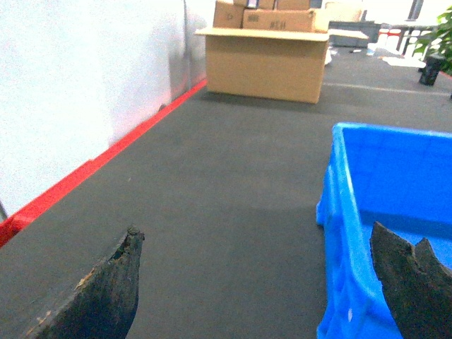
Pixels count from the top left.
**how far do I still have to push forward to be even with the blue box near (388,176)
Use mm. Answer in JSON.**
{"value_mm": 327}

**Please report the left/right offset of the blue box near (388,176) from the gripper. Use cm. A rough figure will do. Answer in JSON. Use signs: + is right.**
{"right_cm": 25}

